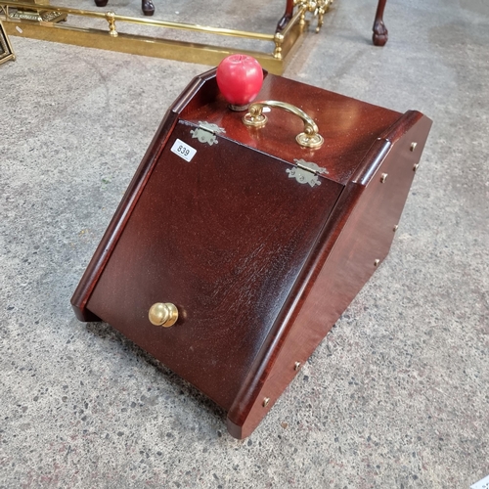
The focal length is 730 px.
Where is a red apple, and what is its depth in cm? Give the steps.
Position in the image: (240, 79)
Endpoints: (239, 55), (241, 107)
Apparent span = sqrt((241 - 239)^2 + (107 - 55)^2) = 52 px
Real span: about 7.7 cm
Depth = focal length * real span / apparent span = 730 * 7.7 / 52 = 108.1 cm
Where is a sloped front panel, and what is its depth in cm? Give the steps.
Position in the image: (212, 257)
Endpoints: (163, 363), (261, 154)
Apparent span = sqrt((261 - 163)^2 + (363 - 154)^2) = 231 px
Real span: about 33.5 cm
Depth = focal length * real span / apparent span = 730 * 33.5 / 231 = 105.9 cm
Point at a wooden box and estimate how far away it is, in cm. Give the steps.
Position in the image: (250, 237)
Endpoints: (148, 351), (371, 105)
Apparent span = sqrt((371 - 148)^2 + (351 - 105)^2) = 332 px
Real span: about 48.4 cm
Depth = focal length * real span / apparent span = 730 * 48.4 / 332 = 106.4 cm
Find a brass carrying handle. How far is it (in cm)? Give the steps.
Position in the image: (300, 138)
Endpoints: (249, 107), (324, 140)
Apparent span = sqrt((324 - 249)^2 + (140 - 107)^2) = 82 px
Real span: about 11.9 cm
Depth = focal length * real span / apparent span = 730 * 11.9 / 82 = 105.9 cm
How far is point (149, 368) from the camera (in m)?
1.131
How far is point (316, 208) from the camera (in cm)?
101.2
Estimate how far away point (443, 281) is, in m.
1.306
